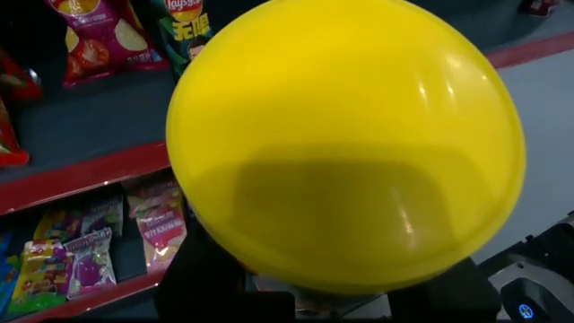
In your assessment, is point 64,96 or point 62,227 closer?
point 64,96

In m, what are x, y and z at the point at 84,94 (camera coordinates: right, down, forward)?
(-0.333, -0.115, 0.467)

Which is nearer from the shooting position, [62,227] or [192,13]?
[192,13]

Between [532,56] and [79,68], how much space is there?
33.38 inches

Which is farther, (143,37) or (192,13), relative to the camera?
(143,37)

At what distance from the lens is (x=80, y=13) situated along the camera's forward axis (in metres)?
0.424

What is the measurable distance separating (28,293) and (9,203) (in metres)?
0.444

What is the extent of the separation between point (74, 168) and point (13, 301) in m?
0.541

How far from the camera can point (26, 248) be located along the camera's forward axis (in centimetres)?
69.7

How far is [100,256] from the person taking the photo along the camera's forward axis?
68.3 centimetres

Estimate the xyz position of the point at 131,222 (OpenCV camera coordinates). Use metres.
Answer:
(-0.415, 0.148, 0.758)

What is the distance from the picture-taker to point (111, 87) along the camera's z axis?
0.476 metres

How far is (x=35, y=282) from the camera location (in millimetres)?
664

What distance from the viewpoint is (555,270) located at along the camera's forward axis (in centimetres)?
36.9

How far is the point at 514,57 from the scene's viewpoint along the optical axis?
0.577m

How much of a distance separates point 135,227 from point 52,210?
9.48 inches

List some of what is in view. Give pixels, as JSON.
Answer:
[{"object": "yellow-lidded can", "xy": [345, 143]}]

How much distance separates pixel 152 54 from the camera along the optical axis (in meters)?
0.492
